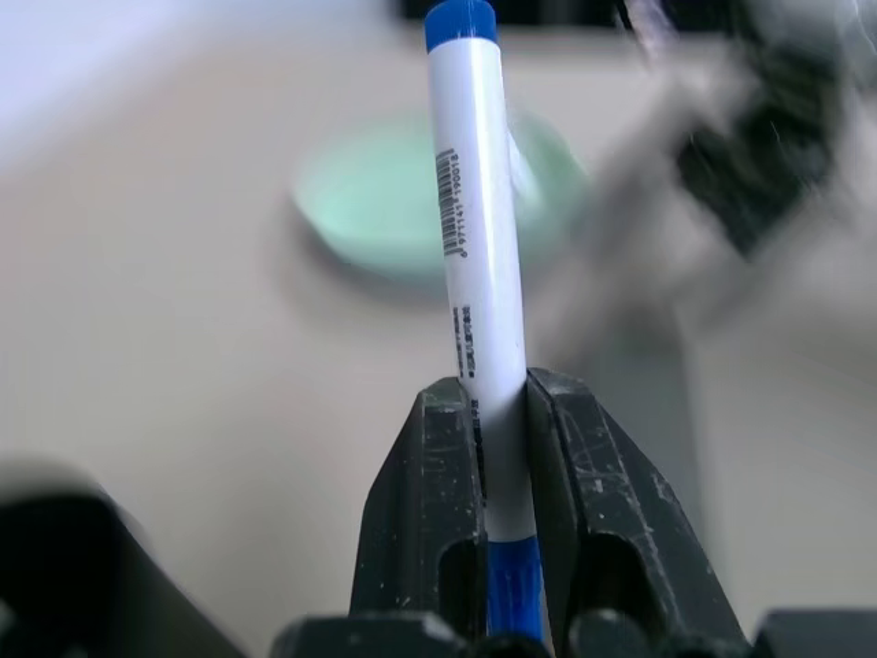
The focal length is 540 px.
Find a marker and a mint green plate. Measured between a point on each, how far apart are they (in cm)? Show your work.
Marker: at (467, 96), depth ≈ 9.4 cm
Mint green plate: at (339, 195), depth ≈ 37.8 cm
Gap in the image plane ≈ 9.3 cm
Depth gap = 37.8 - 9.4 = 28.4 cm
Total distance = √(gap in the image plane² + depth gap²) = √(9.3² + 28.4²) = 29.9 cm
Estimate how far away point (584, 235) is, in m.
0.339
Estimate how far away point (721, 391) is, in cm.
26.4
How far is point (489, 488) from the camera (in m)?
0.093
